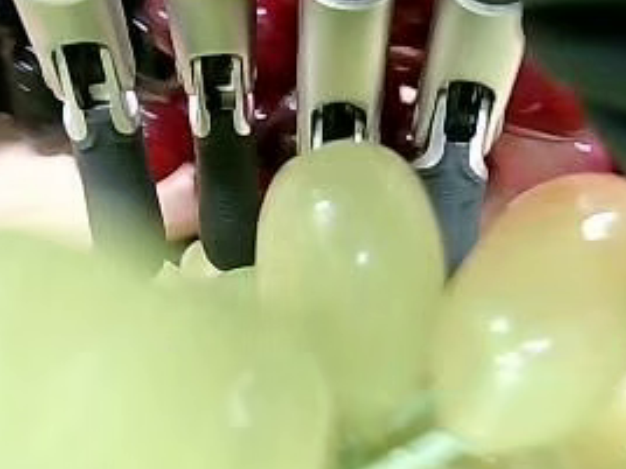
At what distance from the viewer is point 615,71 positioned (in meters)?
0.058

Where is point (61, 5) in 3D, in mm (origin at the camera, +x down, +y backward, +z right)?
(-37, -130, -41)

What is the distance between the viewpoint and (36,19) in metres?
0.132

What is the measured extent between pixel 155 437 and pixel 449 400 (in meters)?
0.036

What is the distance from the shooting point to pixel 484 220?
165mm

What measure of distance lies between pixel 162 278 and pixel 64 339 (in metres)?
0.018

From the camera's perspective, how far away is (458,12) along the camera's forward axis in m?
0.134

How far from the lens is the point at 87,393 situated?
0.070 m

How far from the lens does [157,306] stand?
79 millimetres

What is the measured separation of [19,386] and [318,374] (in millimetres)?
35

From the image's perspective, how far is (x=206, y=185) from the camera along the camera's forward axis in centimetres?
15.6

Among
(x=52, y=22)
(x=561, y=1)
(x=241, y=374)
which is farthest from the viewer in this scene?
(x=52, y=22)

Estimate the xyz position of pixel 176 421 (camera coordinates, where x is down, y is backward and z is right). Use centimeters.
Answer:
(1.9, -7.4, -1.4)

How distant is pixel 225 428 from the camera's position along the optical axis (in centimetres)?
7.8

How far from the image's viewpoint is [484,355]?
84 millimetres

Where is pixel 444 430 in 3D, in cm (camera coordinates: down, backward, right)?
(2.4, -8.7, 1.6)

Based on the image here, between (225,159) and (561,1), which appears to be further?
(225,159)

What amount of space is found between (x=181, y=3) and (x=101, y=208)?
0.041m

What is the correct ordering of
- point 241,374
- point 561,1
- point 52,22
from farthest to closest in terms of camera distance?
point 52,22, point 241,374, point 561,1

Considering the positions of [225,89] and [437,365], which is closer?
[437,365]

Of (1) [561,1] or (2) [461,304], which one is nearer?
(1) [561,1]

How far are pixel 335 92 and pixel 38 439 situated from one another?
9.6 cm
